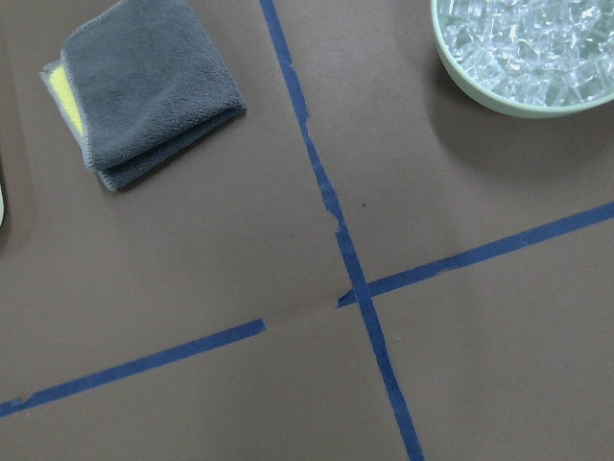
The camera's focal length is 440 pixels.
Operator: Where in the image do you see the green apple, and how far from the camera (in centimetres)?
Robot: I can't answer that: there isn't a green apple in the photo.
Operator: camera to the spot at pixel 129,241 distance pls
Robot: 33.4 centimetres, roughly.
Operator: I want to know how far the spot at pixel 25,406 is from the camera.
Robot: 33.0 centimetres, roughly.
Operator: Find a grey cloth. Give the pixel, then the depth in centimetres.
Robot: 150,90, 33.0 centimetres
